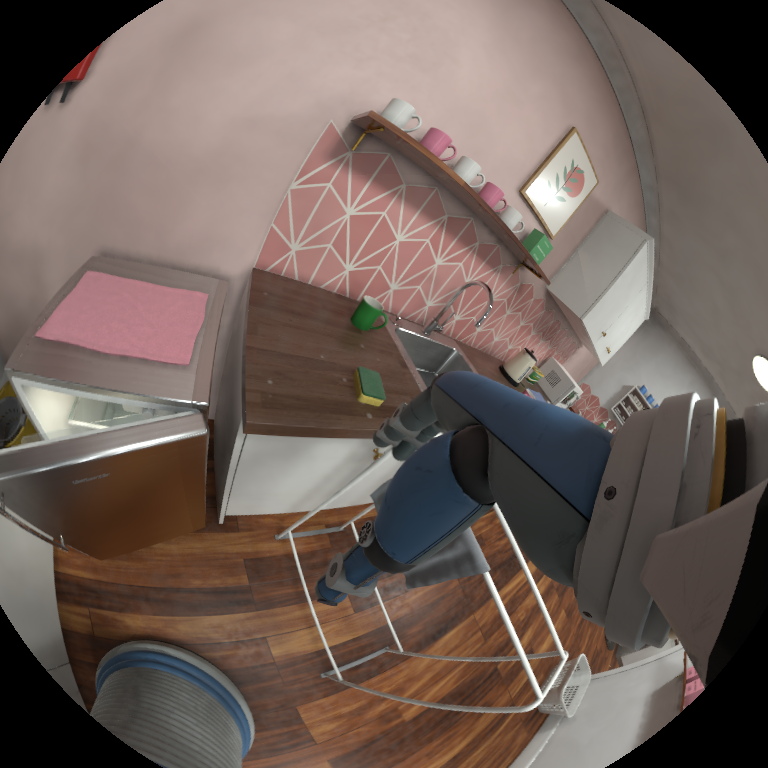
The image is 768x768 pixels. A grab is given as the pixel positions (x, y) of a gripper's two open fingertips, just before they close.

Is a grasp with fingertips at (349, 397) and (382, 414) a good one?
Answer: No

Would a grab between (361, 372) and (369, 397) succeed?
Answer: No

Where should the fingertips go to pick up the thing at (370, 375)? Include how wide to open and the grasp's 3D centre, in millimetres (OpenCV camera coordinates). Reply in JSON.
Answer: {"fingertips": [[353, 391], [382, 406]], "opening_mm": 81, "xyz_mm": [-38, 36, 642]}

